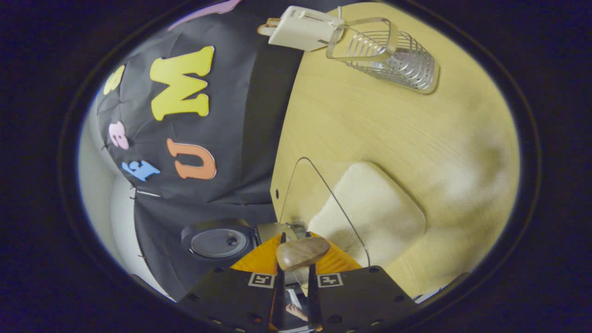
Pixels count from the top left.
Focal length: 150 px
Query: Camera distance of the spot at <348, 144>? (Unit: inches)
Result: The camera is separated from the spot at <348, 144> by 11.8 in.
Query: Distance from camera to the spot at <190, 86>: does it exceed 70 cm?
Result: Nope
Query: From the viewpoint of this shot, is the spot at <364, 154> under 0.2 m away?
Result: Nope
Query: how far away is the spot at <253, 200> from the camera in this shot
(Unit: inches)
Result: From the lens, the spot at <253, 200> is about 45.6 in away.
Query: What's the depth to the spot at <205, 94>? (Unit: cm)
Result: Relative to the camera, the spot at <205, 94> sits at a depth of 42.6 cm.
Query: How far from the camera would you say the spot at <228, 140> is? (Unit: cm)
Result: From the viewpoint of this photo, the spot at <228, 140> is 66.5 cm away.
